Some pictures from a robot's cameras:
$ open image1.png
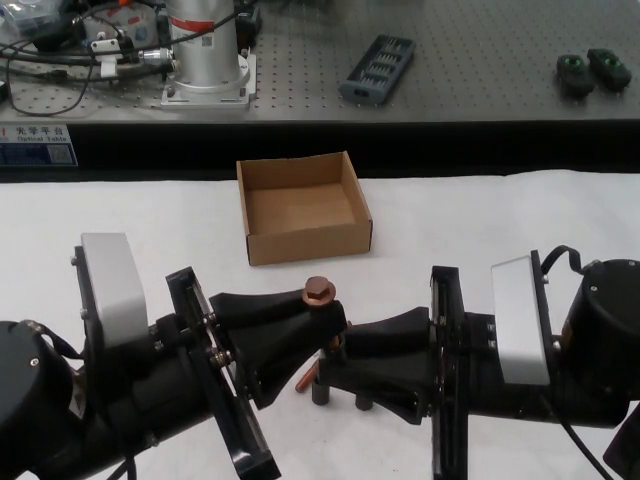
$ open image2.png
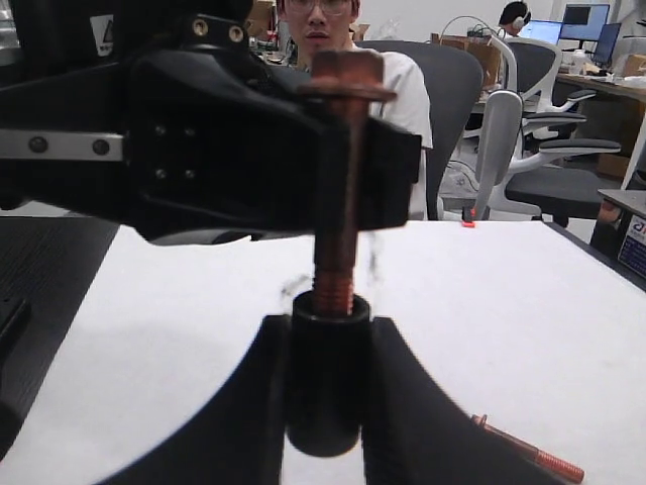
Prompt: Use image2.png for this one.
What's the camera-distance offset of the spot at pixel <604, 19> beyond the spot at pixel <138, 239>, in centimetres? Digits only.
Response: 353.5

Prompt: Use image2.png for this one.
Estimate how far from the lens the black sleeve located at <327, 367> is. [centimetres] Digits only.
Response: 10.6

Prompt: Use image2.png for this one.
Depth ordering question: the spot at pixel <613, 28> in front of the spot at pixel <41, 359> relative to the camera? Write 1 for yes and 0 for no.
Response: 0

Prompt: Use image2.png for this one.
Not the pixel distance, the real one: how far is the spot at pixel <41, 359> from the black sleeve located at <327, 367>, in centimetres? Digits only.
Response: 34.5

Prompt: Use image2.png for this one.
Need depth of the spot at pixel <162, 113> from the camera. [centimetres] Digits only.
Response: 11.7

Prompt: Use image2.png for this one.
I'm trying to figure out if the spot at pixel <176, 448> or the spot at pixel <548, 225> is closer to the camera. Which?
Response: spot at pixel <176, 448>

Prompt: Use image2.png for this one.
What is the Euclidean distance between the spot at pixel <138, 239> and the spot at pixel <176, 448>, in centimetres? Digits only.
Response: 53.0

